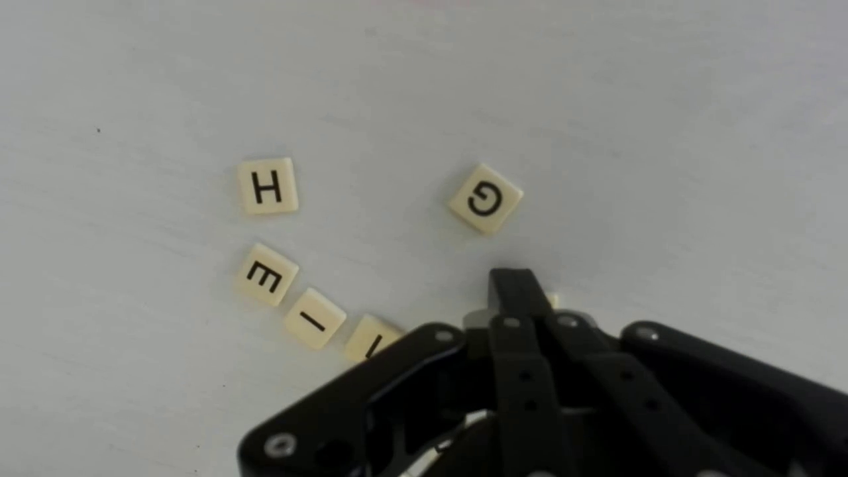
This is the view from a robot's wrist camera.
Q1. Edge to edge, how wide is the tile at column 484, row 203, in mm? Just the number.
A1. 19

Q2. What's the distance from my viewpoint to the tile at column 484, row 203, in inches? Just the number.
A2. 7

